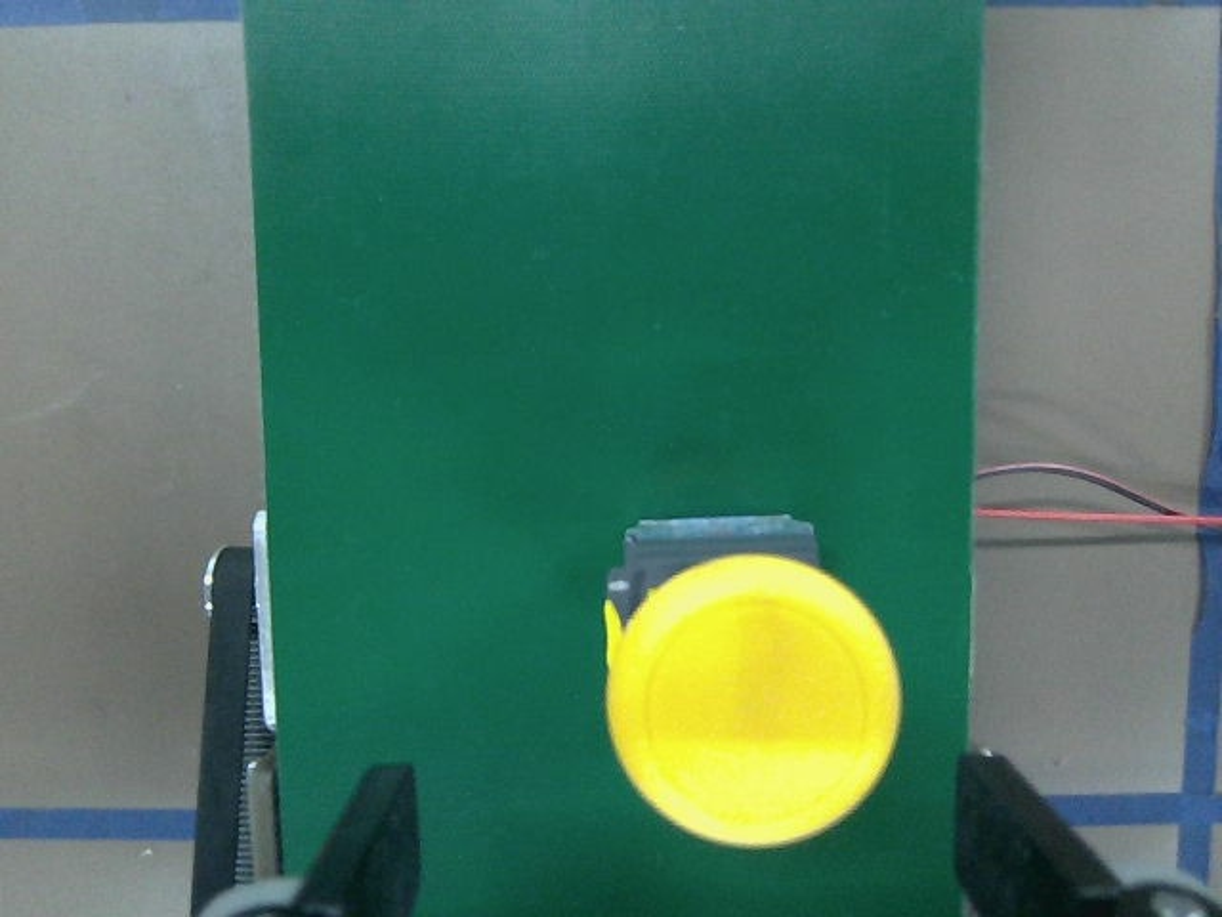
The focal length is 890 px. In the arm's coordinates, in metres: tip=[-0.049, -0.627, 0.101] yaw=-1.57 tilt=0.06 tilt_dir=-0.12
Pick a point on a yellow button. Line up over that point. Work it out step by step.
Yellow button: pixel (753, 682)
Going straight down, the gripper lands at: (680, 778)
Error right in the picture ~ 0.009 m
Error up in the picture ~ 0.024 m
Picture right, in the arm's axes = (cos(yaw), sin(yaw)) = (cos(-1.57), sin(-1.57)) = (0.001, -1.000)
Picture up, in the arm's axes = (-sin(yaw), cos(yaw)) = (1.000, 0.001)
Move = error right * picture right + error up * picture up = 0.009 * (0.001, -1.000) + 0.024 * (1.000, 0.001) = (0.024, -0.009) m
Goal = tip + move = (-0.049, -0.627) + (0.024, -0.009) = (-0.025, -0.636) m
Distance to move = sqrt(0.024**2 + (-0.009)**2) = 0.026 m
Lined up before moving (within 0.02 m)? 0.026 >= 0.02, so no
